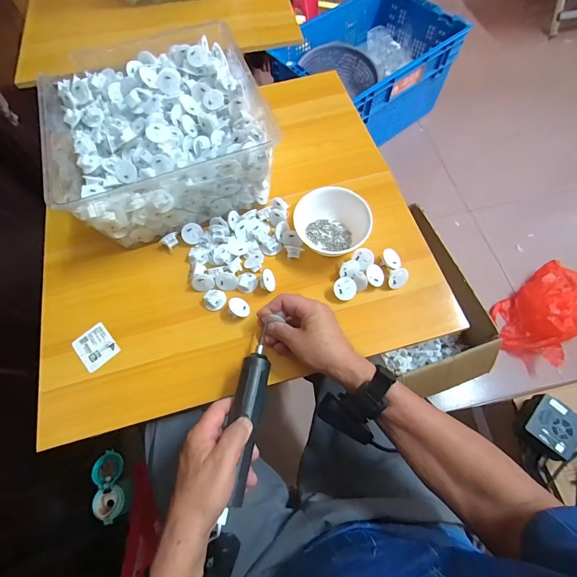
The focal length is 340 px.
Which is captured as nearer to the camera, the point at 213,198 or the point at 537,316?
the point at 213,198

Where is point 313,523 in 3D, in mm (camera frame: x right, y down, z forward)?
(32, 304, 435)

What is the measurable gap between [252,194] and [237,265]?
4.66 inches

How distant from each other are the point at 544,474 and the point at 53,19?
4.168 feet

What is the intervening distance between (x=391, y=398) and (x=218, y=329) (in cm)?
25.2

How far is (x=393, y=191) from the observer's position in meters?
0.571

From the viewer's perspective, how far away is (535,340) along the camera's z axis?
88.4 centimetres

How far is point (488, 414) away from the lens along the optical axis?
0.675 metres

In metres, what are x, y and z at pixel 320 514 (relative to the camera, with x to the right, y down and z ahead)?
(0.042, 0.298, 0.445)

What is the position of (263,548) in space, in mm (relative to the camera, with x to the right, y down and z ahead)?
(-31, 325, 422)

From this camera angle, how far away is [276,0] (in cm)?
72.5

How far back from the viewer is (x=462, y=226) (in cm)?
107.4

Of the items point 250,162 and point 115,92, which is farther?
point 115,92

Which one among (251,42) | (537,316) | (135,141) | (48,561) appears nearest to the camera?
(135,141)

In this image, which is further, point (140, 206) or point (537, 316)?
point (537, 316)

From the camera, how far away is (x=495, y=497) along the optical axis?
0.328 metres

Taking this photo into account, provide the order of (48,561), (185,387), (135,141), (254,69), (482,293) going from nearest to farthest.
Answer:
(185,387) → (135,141) → (48,561) → (482,293) → (254,69)

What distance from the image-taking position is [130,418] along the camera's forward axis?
0.438m

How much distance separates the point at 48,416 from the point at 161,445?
0.149 metres

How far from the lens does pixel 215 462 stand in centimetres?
32.3

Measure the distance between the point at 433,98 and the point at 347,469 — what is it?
4.020 ft

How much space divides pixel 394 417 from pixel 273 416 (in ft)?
1.951

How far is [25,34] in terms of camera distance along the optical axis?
26.89 inches
